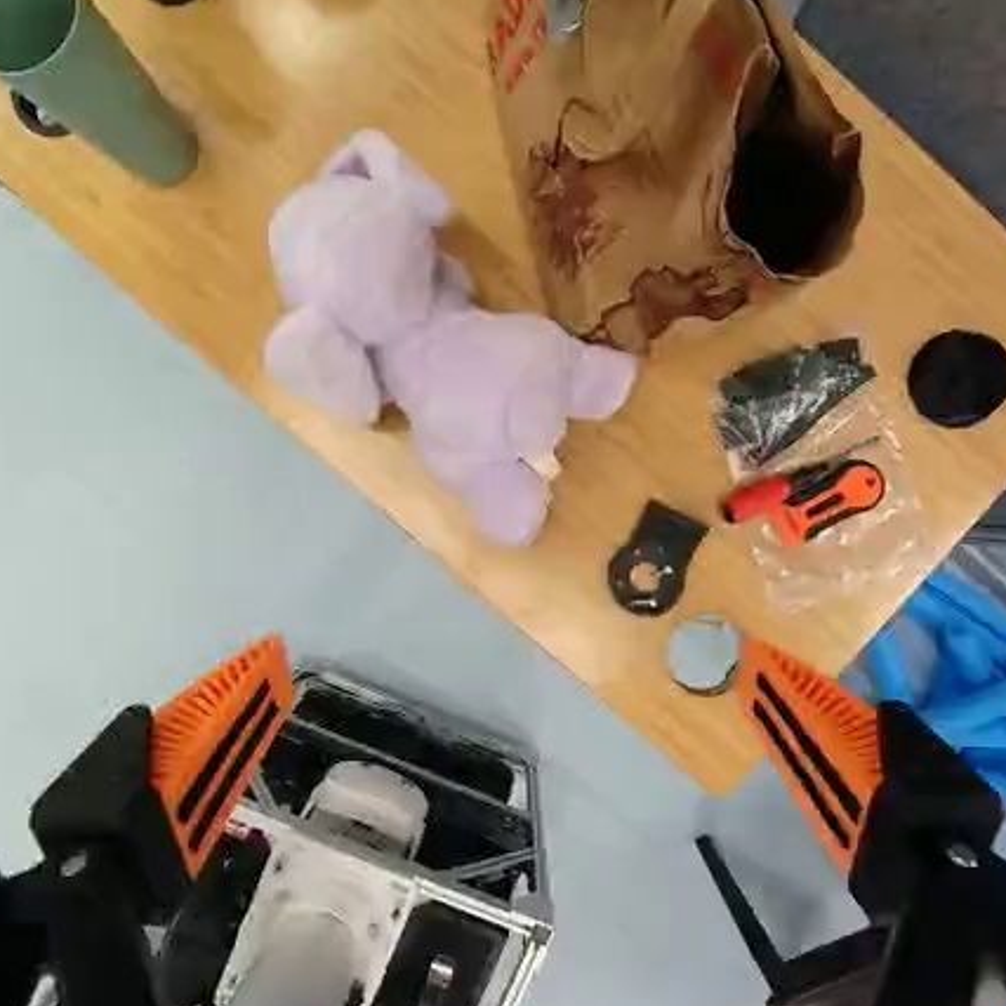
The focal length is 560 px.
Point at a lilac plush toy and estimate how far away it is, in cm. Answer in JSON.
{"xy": [427, 347], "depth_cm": 42.2}
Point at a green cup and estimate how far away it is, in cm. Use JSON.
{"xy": [90, 88], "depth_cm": 39.3}
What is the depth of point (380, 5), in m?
0.515
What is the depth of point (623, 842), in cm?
133.5
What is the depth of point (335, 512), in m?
1.277
